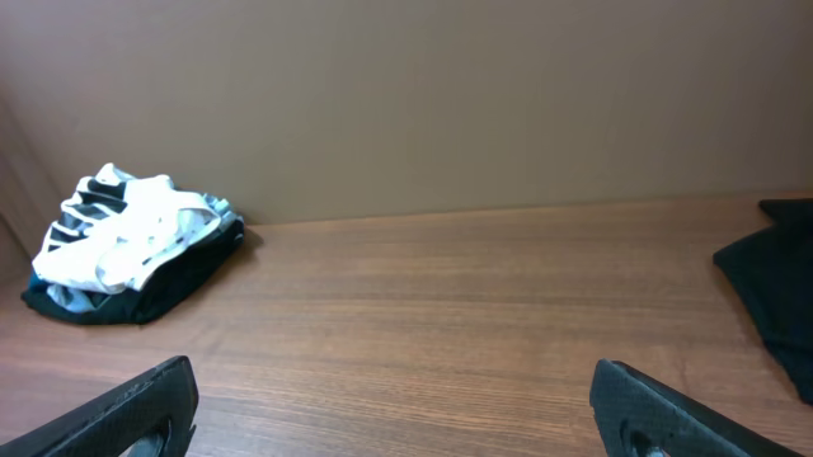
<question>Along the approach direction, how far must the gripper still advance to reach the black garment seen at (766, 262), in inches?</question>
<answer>Approximately 10.2 inches</answer>
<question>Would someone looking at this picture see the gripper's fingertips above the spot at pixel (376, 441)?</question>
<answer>Yes</answer>
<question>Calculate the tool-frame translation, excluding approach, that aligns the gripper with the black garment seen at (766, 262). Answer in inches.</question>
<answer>Right by 13.1 inches and down by 4.5 inches</answer>
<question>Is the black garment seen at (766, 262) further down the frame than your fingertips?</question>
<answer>No</answer>
